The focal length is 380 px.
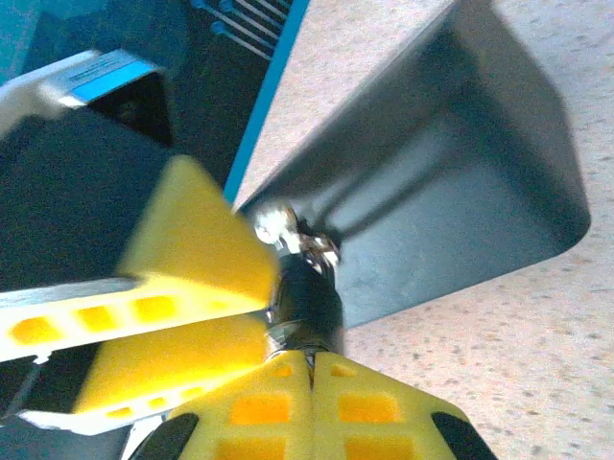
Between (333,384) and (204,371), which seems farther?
(204,371)

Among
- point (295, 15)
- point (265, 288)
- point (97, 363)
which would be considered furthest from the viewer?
point (295, 15)

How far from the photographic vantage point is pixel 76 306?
70 mm

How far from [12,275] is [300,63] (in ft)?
1.610

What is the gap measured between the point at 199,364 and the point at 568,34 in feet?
0.795

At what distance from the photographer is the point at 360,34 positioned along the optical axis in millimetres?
387

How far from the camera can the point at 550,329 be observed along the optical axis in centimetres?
16.6

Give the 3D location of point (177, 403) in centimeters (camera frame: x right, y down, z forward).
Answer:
(-4.4, 5.7, 12.5)

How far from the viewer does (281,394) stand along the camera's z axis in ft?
0.235

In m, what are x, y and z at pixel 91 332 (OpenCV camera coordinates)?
(-0.046, 0.021, 0.079)

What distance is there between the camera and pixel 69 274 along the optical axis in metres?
0.065

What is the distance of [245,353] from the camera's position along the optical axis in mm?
129

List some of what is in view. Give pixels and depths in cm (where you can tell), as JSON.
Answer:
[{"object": "padlock", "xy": [307, 292], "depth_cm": 11.5}, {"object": "swirl-painted box", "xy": [451, 192]}]

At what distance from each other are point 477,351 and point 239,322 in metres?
0.126

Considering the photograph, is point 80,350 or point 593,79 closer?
point 80,350

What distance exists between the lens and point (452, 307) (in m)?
0.209

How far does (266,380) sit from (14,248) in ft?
0.172

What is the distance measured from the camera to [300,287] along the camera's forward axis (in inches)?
4.63
